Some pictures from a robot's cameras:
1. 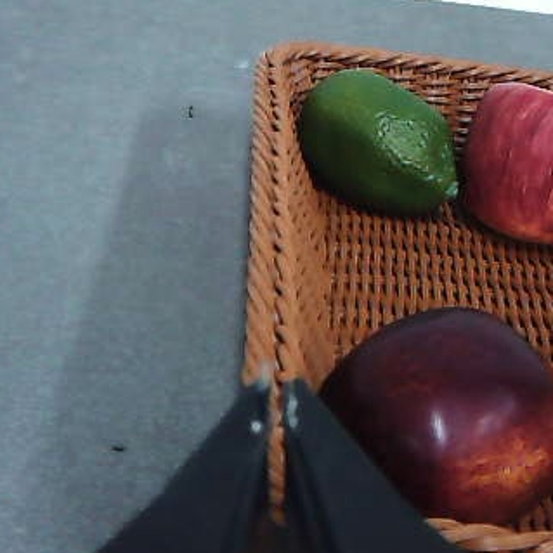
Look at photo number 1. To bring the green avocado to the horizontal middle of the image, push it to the left.
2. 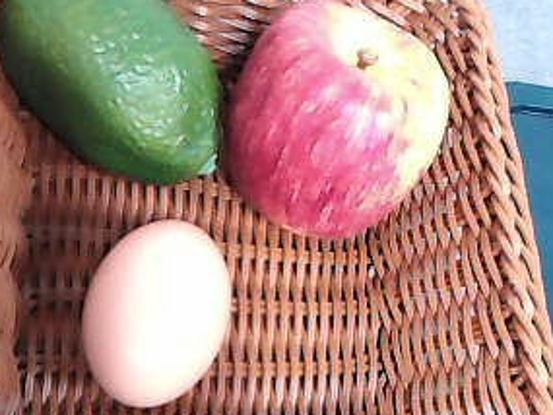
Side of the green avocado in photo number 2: left.
